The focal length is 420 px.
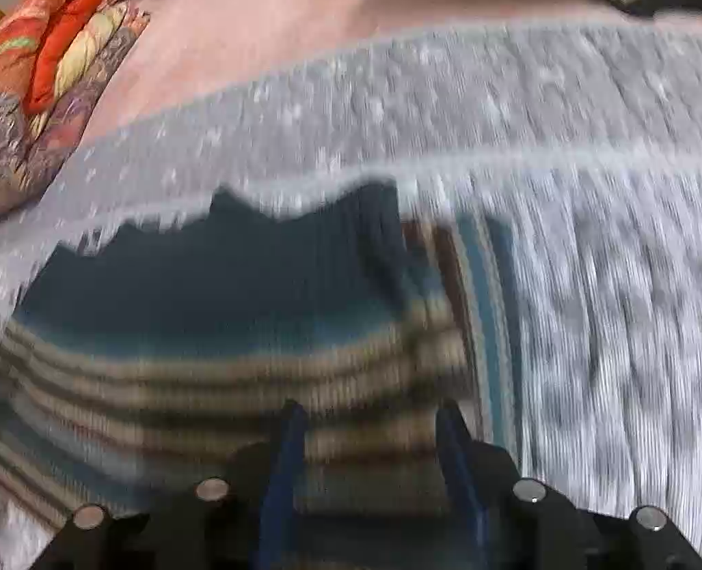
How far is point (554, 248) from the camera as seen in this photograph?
0.211m

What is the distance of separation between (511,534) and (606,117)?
10.51 inches

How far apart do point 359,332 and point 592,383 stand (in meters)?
0.121

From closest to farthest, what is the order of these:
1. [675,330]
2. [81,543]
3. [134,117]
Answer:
1. [81,543]
2. [675,330]
3. [134,117]

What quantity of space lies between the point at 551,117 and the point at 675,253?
0.396 feet

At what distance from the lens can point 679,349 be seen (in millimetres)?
163

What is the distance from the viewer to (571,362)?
185 mm

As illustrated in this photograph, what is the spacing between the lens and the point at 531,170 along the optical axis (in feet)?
0.762

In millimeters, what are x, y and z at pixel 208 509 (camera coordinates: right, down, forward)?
(-28, 42, 69)

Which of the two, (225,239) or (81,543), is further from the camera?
(225,239)

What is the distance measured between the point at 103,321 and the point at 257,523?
0.283 metres

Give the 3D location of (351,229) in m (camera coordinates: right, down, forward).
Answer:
(0.000, -0.032, 0.237)

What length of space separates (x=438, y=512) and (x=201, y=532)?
12.5 centimetres

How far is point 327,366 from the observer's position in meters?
0.213

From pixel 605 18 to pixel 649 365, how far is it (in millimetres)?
302

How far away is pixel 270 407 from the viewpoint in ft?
0.679

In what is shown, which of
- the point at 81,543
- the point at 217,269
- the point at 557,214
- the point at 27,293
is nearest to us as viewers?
the point at 81,543

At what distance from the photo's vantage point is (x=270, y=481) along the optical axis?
0.081m

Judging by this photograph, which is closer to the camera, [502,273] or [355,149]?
[502,273]

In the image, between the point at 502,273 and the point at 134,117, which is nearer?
the point at 502,273

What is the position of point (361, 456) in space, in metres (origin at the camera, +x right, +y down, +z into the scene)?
(0.005, 0.080, 0.184)

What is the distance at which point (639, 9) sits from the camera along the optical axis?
0.818 ft

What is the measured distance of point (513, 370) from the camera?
0.171 metres
